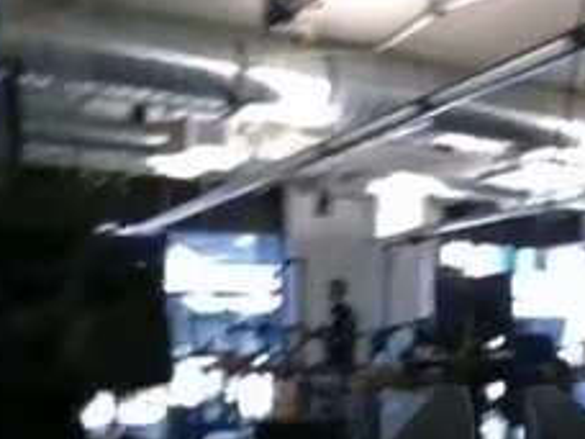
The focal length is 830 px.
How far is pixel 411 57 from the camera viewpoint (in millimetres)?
4968

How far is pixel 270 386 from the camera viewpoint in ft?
17.45

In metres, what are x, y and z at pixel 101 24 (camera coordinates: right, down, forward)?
(-0.952, -0.993, 4.561)

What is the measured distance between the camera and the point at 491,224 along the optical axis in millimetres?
5369

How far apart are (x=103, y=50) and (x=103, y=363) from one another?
4313 mm

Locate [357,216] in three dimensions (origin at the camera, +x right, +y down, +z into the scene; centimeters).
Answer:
(45.5, -1.2, 558.2)

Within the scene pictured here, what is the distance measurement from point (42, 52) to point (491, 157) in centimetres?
278.8

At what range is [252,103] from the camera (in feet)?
16.07

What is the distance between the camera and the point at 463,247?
5378mm

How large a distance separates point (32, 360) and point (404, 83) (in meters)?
4.66

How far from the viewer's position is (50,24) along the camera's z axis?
446.1 centimetres

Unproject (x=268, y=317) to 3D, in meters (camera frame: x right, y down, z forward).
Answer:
(-0.137, 0.636, 5.439)

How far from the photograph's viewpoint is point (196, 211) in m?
5.65

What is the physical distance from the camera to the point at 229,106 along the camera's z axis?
16.031 ft

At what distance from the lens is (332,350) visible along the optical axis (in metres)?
5.34
